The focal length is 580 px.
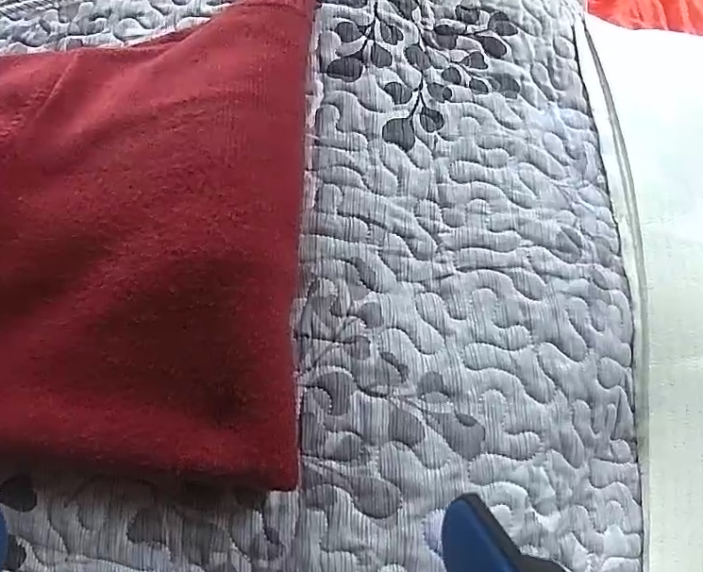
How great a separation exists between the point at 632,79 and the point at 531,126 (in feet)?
0.38

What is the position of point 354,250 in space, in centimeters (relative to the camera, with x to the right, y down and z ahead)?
(0.2, -2.0, 33.1)

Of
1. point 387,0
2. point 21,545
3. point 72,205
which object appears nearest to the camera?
point 21,545

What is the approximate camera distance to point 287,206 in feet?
1.04

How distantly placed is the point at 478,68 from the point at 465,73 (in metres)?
0.01

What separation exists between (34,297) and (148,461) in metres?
0.11

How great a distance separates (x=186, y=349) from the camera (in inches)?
11.10

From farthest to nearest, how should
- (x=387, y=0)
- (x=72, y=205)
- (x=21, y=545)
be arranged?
(x=387, y=0) > (x=72, y=205) > (x=21, y=545)

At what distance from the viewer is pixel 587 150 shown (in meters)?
0.37

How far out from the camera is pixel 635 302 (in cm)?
33.3

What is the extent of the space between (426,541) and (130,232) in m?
0.23

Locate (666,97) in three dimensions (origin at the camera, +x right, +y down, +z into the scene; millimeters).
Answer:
(254, -150, 389)

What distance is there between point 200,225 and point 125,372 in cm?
9.1

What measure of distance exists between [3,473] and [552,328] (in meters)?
0.31

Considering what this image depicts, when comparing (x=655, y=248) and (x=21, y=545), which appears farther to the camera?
(x=655, y=248)

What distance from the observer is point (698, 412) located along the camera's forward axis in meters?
0.31

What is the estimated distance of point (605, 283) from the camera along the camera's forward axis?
1.097 feet

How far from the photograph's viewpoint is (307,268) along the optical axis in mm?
325

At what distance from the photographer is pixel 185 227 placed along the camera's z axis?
309mm

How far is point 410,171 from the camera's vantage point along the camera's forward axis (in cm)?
35.2

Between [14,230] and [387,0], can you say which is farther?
[387,0]

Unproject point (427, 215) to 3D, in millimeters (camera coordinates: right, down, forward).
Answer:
(46, -42, 342)
